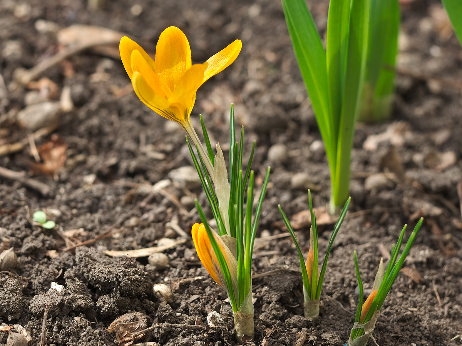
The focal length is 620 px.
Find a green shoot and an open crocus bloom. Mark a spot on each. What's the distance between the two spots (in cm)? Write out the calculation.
Green shoot: pixel (230, 225), depth: about 20.3 cm
Open crocus bloom: pixel (171, 73), depth: about 18.7 cm
Offset in the image plane: about 5.1 cm
Depth offset = 20.3 - 18.7 = 1.6 cm
Total distance = sqrt(offset in the image plane^2 + depth offset^2) = sqrt(5.1^2 + 1.6^2) = 5.3 cm
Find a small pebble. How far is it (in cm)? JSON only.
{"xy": [39, 115], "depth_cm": 30.7}
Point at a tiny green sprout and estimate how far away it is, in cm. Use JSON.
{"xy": [312, 261], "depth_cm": 20.3}
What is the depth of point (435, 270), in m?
0.250
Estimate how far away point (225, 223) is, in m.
0.204
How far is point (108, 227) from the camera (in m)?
0.257
